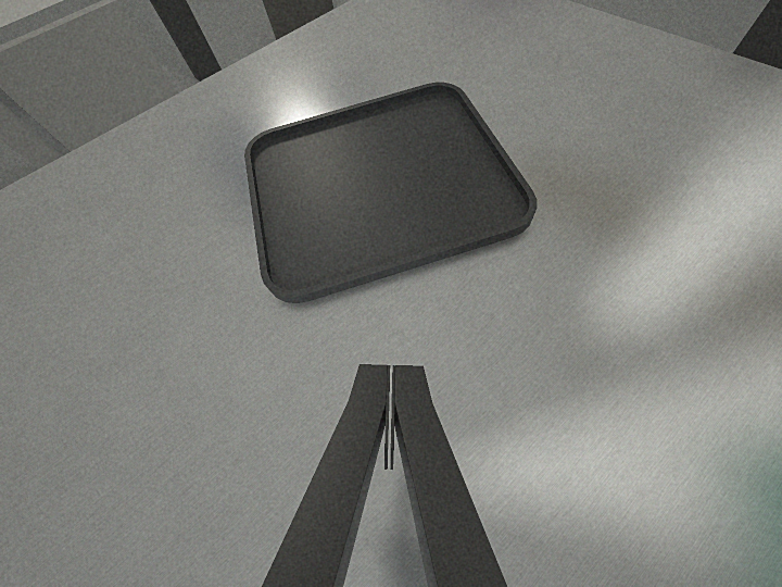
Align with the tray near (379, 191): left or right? left
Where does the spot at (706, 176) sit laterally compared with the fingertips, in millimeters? right by 285 millimeters
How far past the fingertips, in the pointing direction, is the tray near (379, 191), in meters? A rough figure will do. around 0.26 meters
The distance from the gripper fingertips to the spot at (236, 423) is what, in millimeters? around 190 millimeters
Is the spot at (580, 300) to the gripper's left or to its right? right
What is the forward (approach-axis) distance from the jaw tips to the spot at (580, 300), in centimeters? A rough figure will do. around 14 centimeters
